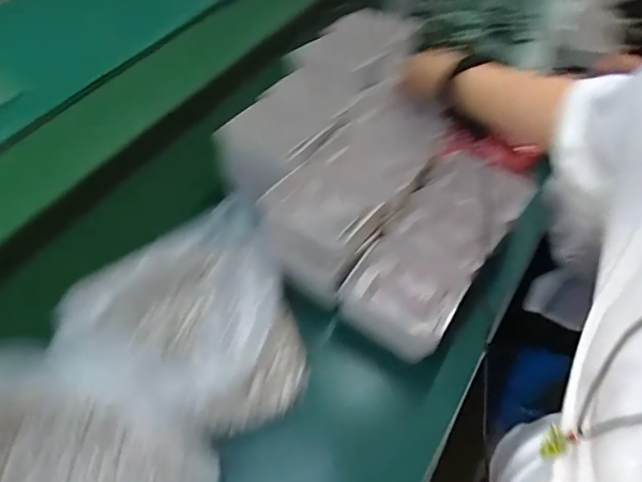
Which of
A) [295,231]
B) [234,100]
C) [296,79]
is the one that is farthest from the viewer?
[234,100]

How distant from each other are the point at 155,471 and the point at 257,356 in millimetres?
148

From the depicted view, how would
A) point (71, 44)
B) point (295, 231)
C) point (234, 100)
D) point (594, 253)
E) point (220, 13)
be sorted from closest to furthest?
point (295, 231) < point (594, 253) < point (234, 100) < point (220, 13) < point (71, 44)

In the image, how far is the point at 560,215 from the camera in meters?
0.677

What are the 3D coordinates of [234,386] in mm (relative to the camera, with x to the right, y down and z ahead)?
(-94, 158, 505)

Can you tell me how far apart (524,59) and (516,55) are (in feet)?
0.062

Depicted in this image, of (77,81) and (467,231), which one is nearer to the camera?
(467,231)

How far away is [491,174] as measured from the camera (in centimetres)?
63.1

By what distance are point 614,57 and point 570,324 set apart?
501mm

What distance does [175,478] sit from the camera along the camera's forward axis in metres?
0.456

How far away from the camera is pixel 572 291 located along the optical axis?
0.811 meters

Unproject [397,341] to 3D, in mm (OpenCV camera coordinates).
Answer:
(91, 121, 556)

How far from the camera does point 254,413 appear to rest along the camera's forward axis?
507 mm

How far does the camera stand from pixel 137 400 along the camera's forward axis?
0.465 m

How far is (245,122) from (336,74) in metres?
0.175

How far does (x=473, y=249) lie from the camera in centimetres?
59.5

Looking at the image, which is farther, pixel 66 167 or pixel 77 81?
pixel 77 81

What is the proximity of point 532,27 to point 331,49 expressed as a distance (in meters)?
0.508

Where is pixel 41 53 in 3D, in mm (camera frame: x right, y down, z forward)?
(-738, -495, 1222)

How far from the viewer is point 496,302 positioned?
636 mm

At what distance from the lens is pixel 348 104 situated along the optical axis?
2.187 feet

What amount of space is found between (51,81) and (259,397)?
126.3 centimetres

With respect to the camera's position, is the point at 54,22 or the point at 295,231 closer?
the point at 295,231
